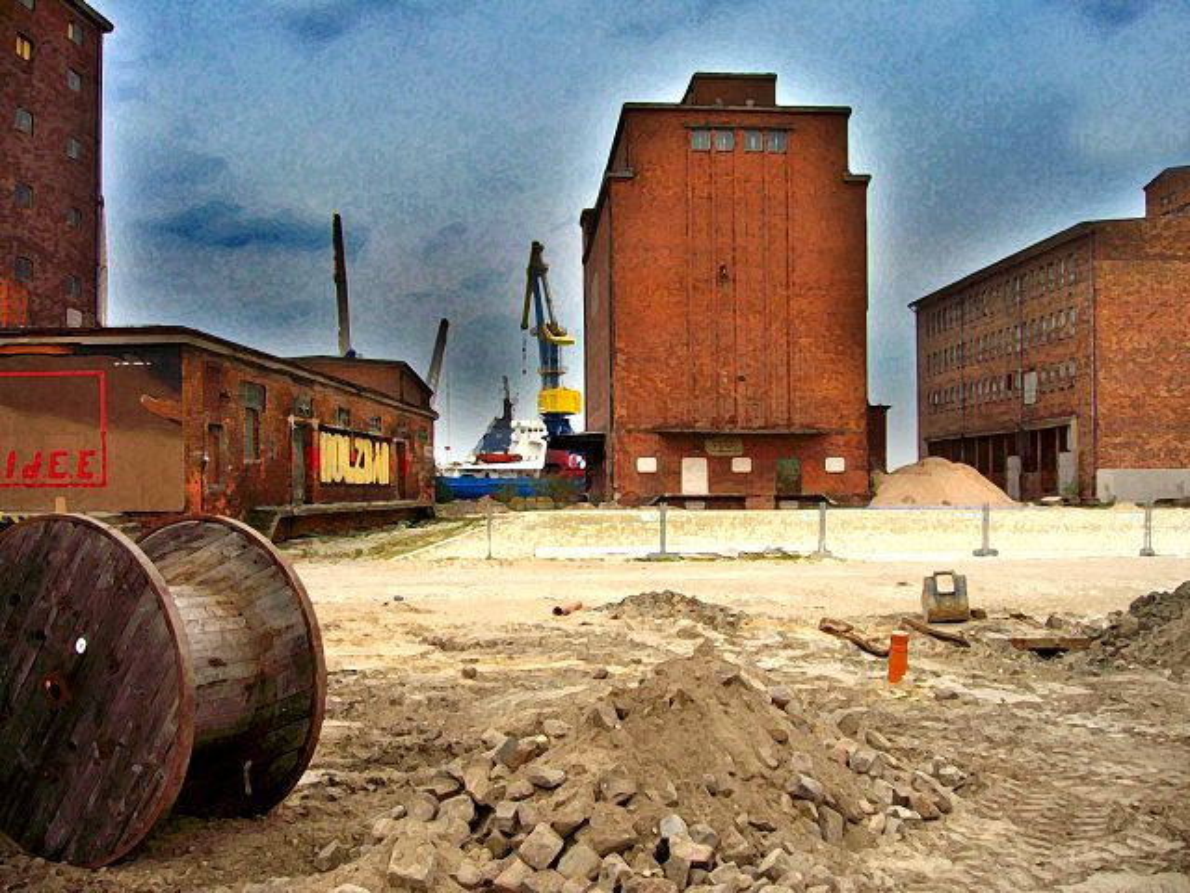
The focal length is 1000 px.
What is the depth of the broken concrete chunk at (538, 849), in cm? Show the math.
Edge pixels: (556, 831), (526, 864)
Physical span ≈ 20.6 cm
Apparent span = √((556 − 526)² + (864 − 831)²) = 45 px
Depth = focal length × physical span / apparent span = 1000 × 20.6 / 45 = 457.8 cm
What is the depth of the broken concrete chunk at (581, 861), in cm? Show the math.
Edge pixels: (558, 861), (601, 861)
Physical span ≈ 19.6 cm
Apparent span = 601 − 558 = 43 px
Depth = focal length × physical span / apparent span = 1000 × 19.6 / 43 = 455.8 cm
